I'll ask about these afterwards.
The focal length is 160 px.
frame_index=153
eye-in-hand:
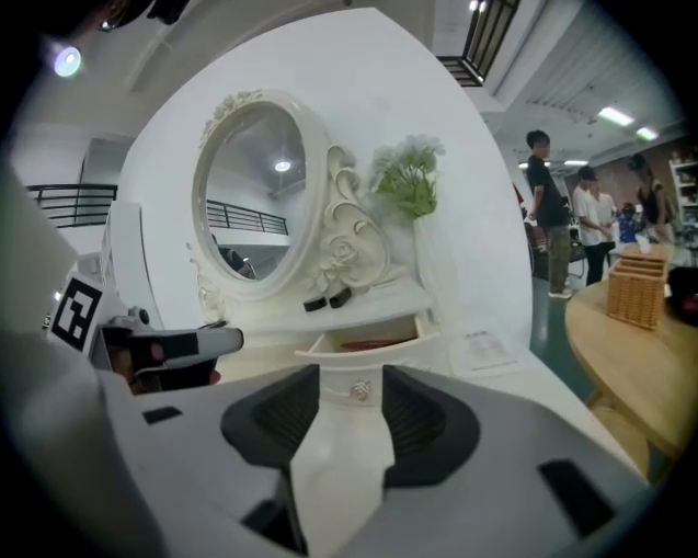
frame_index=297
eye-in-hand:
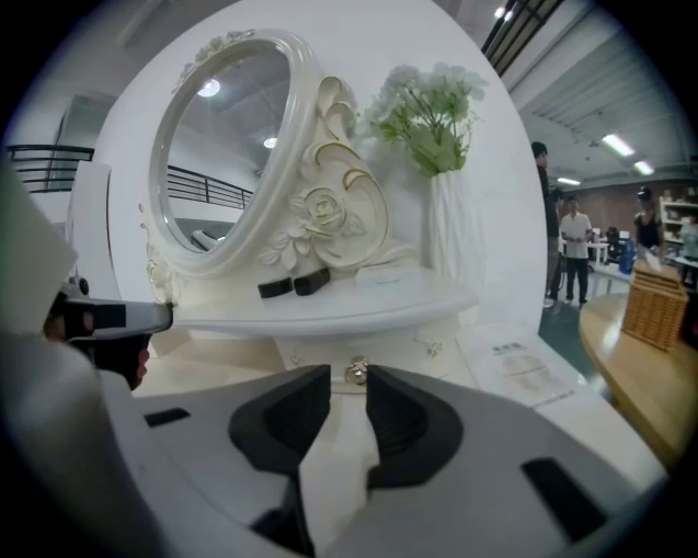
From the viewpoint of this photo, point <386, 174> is 223 millimetres away.
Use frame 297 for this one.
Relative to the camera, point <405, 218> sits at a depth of 232 millimetres.
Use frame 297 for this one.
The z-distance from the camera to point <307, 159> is 200 millimetres.
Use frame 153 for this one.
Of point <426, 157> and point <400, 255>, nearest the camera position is point <426, 157>.
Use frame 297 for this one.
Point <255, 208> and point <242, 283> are 133 millimetres apart.
